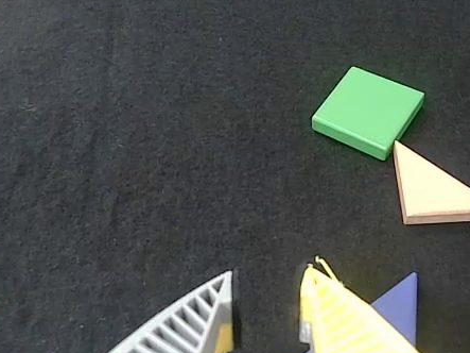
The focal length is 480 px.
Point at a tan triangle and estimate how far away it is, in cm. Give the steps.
Location: (440, 194)
Endpoints: (420, 223), (450, 176)
Size in pixels = sqrt((450 - 420)^2 + (223 - 176)^2) = 56 px
Actual size: about 2.2 cm
Depth = focal length * actual size / size in pixels = 480 * 2.2 / 56 = 18.9 cm
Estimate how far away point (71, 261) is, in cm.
19.0
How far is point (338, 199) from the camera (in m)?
0.191
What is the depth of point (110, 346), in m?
0.171
